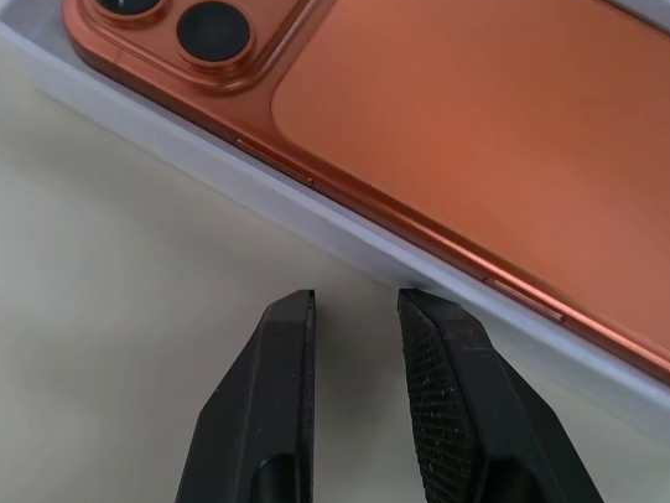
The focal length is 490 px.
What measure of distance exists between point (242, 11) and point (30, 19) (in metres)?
0.045

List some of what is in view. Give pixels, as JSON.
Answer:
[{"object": "phone", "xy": [473, 123]}]

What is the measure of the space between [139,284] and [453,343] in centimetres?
6.6

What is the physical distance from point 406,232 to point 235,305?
39 millimetres

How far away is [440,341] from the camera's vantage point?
0.237ft

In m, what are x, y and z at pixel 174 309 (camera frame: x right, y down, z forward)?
(-0.034, 0.012, 0.101)

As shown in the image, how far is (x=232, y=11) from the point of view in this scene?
3.65 inches

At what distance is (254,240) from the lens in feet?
0.345

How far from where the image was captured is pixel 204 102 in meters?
0.090

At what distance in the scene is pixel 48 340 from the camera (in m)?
0.096

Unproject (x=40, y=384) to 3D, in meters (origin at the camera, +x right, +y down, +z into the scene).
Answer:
(-0.058, 0.026, 0.093)

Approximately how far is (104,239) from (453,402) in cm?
7.9

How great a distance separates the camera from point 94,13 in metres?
0.090

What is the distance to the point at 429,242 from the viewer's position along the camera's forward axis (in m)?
0.091

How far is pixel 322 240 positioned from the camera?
101 millimetres
